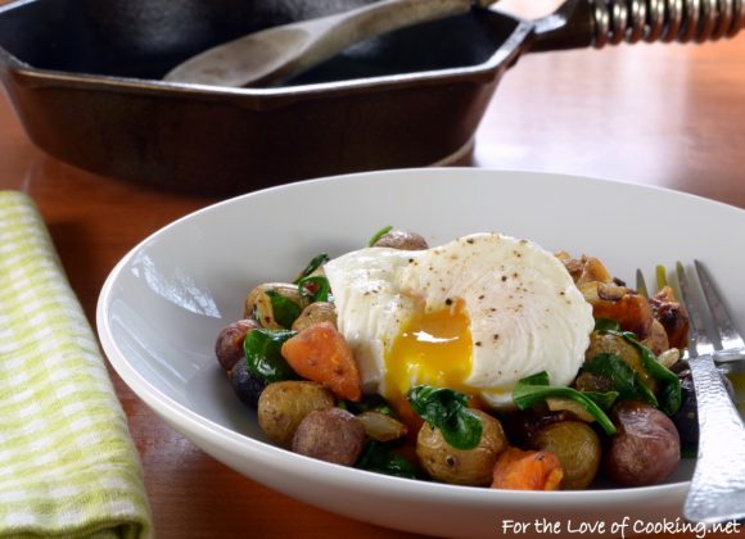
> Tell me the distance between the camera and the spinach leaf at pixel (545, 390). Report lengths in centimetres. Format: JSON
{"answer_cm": 53.5}
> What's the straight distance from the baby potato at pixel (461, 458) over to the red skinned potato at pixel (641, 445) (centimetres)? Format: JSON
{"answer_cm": 5.7}
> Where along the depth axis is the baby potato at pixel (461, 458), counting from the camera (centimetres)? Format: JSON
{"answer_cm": 51.5}
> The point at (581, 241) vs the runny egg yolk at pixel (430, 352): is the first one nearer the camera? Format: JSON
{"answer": false}
